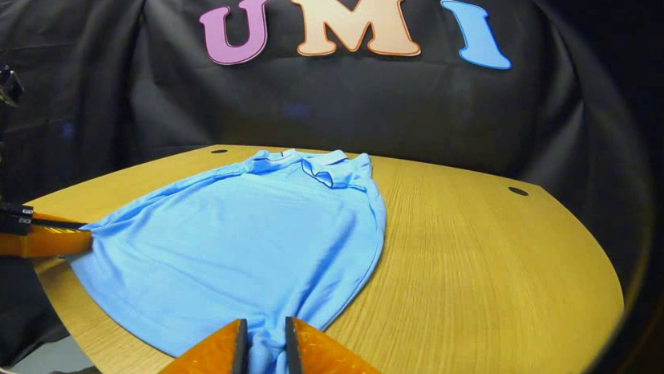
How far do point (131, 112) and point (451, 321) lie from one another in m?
1.25

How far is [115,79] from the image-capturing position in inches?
26.85

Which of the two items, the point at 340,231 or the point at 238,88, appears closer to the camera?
the point at 340,231

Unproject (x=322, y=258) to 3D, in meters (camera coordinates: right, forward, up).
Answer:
(-0.006, 0.219, -0.071)

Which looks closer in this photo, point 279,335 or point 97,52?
point 279,335

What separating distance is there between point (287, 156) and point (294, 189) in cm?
20.3

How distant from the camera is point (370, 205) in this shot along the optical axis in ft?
1.18

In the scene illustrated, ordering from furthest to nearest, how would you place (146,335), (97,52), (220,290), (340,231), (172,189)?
(97,52) → (172,189) → (340,231) → (220,290) → (146,335)

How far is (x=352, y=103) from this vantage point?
729mm

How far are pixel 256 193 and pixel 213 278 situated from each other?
0.23 m

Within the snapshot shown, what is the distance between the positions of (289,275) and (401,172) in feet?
1.48

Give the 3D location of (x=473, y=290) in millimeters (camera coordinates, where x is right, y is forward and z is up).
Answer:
(134, 186, -95)

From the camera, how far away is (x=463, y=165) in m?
0.69

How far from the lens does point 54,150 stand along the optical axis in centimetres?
47.7

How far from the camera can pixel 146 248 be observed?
0.665 feet

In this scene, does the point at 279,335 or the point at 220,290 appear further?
the point at 220,290

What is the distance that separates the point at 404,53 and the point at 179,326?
81.4cm

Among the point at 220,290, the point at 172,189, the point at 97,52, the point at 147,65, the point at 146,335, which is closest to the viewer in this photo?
the point at 146,335

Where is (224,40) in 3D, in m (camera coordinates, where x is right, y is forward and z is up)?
(-0.330, 0.722, 0.614)

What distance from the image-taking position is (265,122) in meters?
0.82

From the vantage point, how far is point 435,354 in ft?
0.40

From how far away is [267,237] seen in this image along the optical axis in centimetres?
25.7

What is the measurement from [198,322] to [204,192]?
0.936 feet
